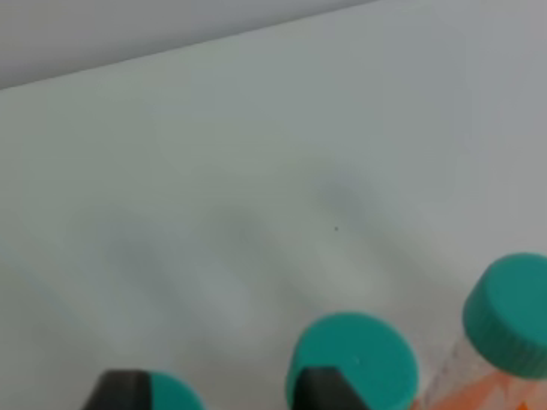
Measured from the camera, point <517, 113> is 371 millimeters away.
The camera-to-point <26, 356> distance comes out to 263 millimeters.
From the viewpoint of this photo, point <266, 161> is 333 millimeters away.
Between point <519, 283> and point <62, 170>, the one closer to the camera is point <519, 283>.
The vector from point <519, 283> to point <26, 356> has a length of 153 millimeters.
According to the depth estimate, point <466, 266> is 315 millimeters from the camera.
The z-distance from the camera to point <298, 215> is 318 millimeters.
